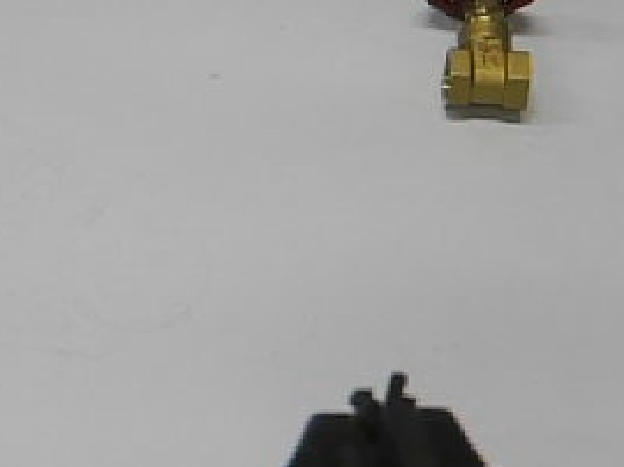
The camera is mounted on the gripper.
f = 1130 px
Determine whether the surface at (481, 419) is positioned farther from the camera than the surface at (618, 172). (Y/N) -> N
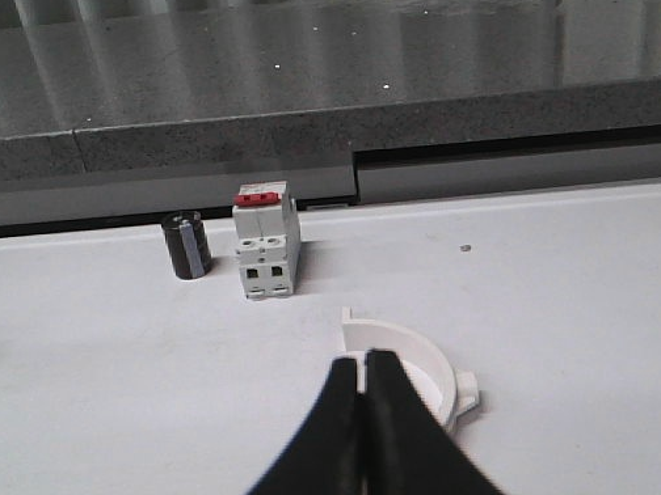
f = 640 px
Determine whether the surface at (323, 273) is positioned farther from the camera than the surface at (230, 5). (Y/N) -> N
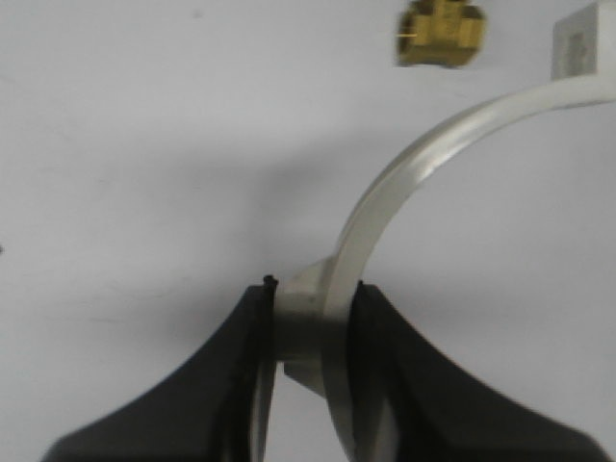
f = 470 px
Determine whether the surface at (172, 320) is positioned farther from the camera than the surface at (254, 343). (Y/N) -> Y
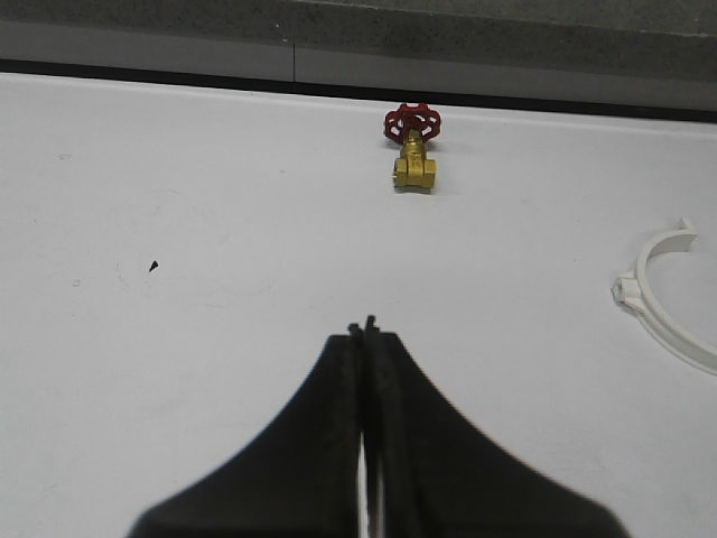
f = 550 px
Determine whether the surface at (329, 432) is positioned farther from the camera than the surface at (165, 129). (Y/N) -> N
